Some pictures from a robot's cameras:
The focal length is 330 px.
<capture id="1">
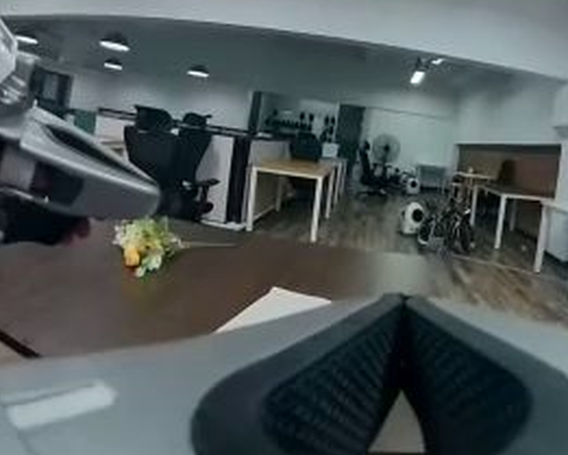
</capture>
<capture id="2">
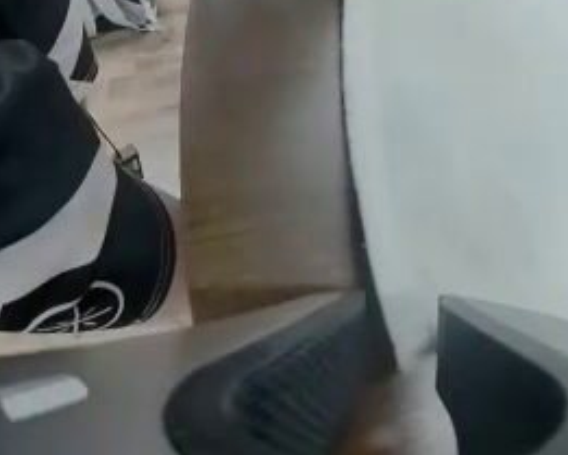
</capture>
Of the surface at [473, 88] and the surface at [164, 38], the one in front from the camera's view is the surface at [473, 88].
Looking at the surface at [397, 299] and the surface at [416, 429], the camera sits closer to the surface at [416, 429].
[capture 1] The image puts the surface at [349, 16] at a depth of 2.7 m.
